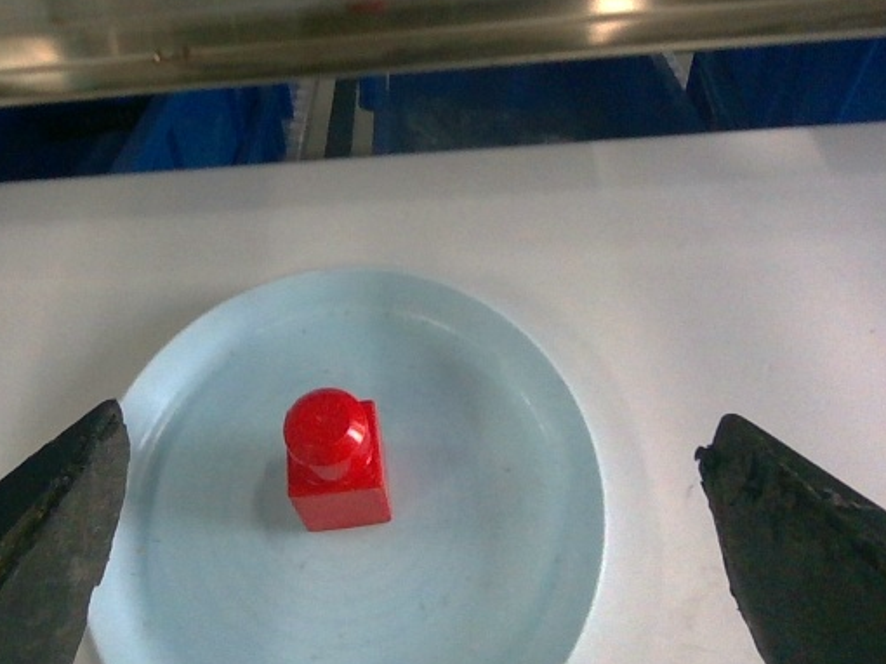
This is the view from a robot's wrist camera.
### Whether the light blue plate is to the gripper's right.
yes

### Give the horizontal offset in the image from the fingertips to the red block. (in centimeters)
left 1.7 centimetres

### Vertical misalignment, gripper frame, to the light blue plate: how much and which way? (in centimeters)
down 14.5 centimetres

